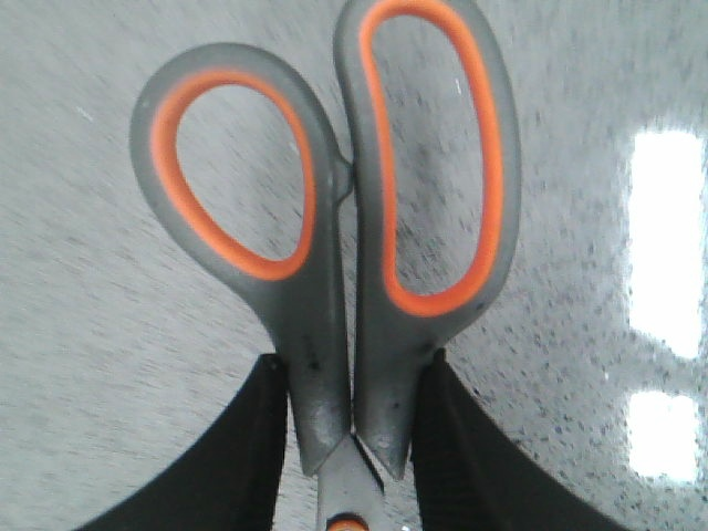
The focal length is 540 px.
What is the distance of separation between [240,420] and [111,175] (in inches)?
9.20

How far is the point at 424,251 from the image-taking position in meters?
0.24

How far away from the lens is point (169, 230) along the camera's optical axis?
0.11 m

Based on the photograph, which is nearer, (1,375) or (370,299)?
(370,299)

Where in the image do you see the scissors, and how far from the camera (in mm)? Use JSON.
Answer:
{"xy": [331, 198], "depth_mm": 104}

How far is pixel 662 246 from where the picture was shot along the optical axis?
0.697 ft

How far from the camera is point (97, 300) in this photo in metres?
0.29

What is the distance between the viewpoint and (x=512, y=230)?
108 mm

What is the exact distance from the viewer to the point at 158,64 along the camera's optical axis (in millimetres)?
273

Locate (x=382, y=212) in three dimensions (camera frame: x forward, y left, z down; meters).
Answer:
(0.106, -0.005, -0.006)

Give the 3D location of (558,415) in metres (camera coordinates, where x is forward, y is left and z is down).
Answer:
(0.227, -0.084, 0.071)

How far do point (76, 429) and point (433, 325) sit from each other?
266 mm

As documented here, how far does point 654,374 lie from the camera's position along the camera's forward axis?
0.22m

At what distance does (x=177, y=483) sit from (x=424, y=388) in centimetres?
4.8

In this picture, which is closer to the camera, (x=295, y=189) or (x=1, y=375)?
(x=295, y=189)

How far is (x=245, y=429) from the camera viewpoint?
0.277 ft

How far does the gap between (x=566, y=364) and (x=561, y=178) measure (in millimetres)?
76

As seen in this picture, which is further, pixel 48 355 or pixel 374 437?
pixel 48 355
